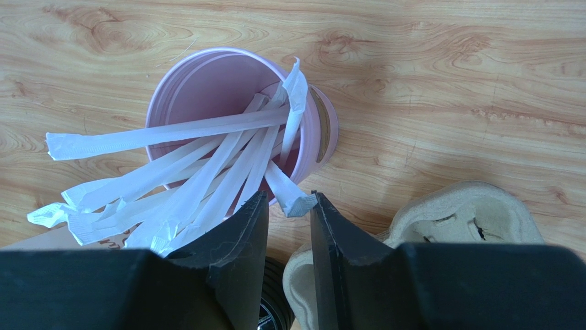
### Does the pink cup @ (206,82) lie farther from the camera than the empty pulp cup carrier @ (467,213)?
no

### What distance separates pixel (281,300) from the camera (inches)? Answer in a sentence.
Seen from the camera, pixel (281,300) lies at a depth of 11.5 in.

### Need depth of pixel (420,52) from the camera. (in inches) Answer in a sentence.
The camera is separated from pixel (420,52) by 11.0 in.

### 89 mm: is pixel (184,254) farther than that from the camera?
no

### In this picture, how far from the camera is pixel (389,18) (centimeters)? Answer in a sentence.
Pixel (389,18) has a depth from the camera of 28.2 cm.

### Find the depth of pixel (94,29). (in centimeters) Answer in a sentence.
Measured from the camera, pixel (94,29) is 38.0 cm away.

